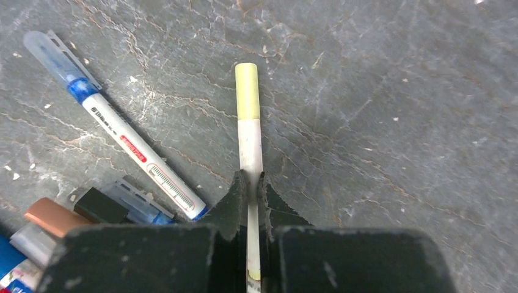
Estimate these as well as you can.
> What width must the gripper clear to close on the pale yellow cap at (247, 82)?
roughly 12 mm
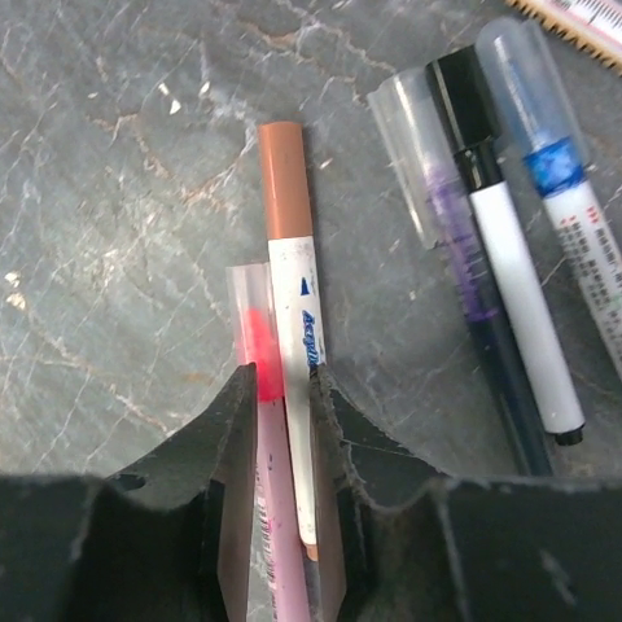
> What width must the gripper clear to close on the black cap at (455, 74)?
roughly 12 mm
